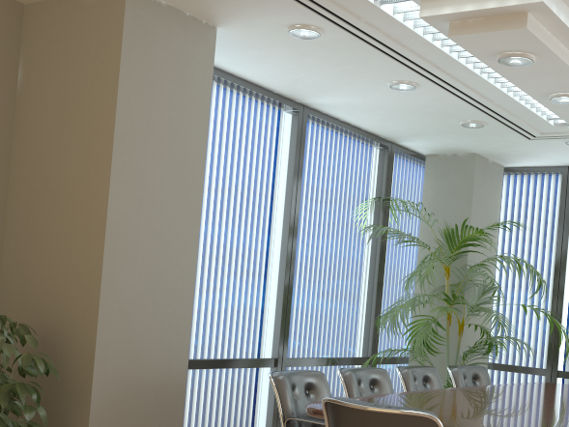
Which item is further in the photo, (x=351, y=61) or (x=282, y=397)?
(x=351, y=61)

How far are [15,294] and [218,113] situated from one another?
2317 mm

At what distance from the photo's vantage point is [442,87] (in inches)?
261

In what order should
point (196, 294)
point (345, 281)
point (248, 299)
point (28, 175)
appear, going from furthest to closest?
point (345, 281), point (248, 299), point (196, 294), point (28, 175)

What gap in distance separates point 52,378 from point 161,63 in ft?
6.62

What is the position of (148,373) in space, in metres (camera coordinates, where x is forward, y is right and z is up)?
(5.25, -0.84, -0.99)

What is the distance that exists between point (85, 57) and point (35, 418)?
220cm

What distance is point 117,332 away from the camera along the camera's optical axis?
5051 mm

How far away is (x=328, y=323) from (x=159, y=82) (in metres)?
3.72

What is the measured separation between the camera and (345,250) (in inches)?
337

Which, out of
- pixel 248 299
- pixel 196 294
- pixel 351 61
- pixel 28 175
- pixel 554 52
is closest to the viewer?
pixel 554 52

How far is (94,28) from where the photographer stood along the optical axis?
17.3 ft

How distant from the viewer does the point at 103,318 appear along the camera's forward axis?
4971 mm

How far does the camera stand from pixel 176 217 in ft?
17.9

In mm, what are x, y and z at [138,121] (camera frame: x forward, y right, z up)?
(5198, -864, 541)

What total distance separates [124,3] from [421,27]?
1.83 metres

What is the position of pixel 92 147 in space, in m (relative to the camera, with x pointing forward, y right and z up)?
(5.14, -1.13, 0.38)

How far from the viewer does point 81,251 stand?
509 cm

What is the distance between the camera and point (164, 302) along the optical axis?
211 inches

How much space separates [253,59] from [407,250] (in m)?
3.89

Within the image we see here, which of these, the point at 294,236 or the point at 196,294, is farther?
the point at 294,236

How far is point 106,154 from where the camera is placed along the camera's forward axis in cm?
506
